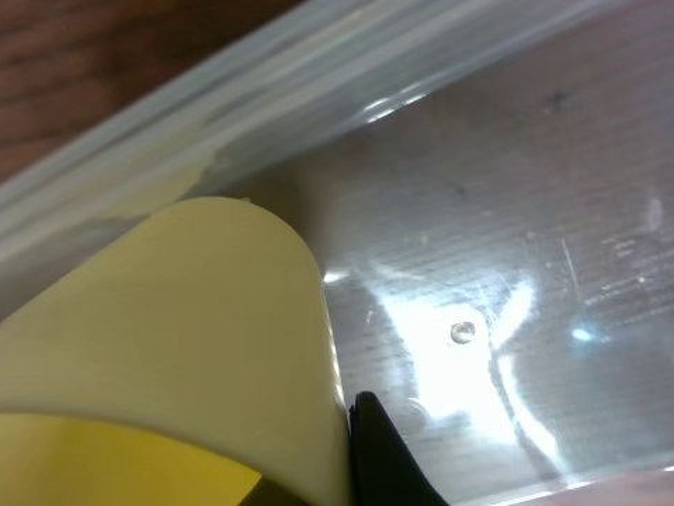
estimated depth of point (x=532, y=415): 17.0 cm
point (x=128, y=174) camera depth: 15.6 cm
estimated depth of point (x=104, y=229): 16.4 cm
